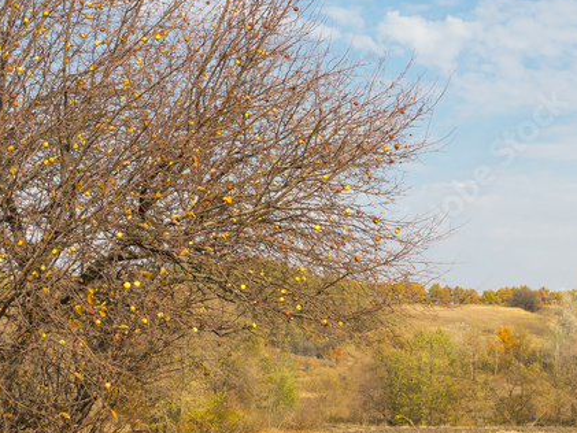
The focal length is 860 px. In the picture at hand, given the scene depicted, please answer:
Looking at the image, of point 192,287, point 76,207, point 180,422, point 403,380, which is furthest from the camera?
point 403,380

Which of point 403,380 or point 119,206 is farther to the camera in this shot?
point 403,380

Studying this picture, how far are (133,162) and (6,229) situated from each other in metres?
1.08

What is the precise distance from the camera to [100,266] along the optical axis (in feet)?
22.1

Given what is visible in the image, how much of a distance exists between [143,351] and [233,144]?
70.0 inches

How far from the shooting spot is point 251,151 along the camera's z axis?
7.06 meters

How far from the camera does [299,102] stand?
24.2ft

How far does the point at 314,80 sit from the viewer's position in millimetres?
7375

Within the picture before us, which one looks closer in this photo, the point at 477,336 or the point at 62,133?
the point at 62,133

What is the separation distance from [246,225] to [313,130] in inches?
40.8

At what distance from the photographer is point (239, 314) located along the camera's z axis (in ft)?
24.8

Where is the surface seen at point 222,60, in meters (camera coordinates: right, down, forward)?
(-0.54, -1.27, 6.92)

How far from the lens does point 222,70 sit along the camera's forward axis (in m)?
6.93

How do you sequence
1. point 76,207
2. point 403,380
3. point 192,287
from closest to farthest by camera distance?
point 76,207 → point 192,287 → point 403,380

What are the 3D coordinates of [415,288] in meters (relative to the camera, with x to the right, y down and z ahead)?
(1.14, 0.65, 8.23)

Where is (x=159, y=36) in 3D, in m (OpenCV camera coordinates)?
(-1.04, -1.46, 6.77)

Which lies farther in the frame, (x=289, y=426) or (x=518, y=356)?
(x=518, y=356)

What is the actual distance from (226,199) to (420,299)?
2620mm

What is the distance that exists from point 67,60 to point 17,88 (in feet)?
1.59

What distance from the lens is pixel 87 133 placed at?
249 inches

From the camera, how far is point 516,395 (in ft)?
145

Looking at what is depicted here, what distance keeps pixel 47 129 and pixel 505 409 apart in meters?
41.2

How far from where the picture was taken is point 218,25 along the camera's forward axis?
698 centimetres
